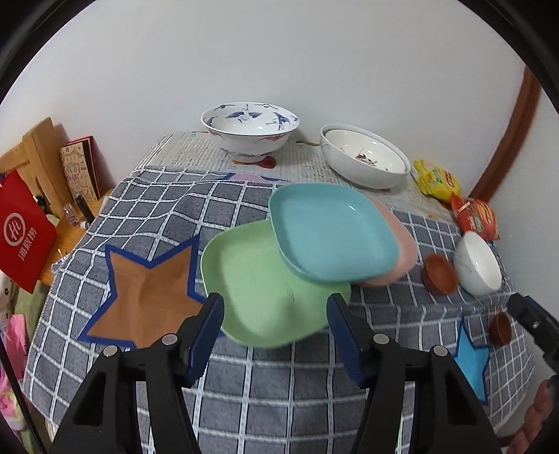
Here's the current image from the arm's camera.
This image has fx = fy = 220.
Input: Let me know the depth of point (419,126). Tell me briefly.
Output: Point (419,126) sits about 40.2 cm away.
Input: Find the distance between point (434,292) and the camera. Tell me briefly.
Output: The camera is 24.2 cm from point (434,292).
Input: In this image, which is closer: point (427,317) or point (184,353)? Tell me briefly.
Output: That would be point (184,353).
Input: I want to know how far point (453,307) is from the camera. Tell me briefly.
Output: 22.4 cm or so.
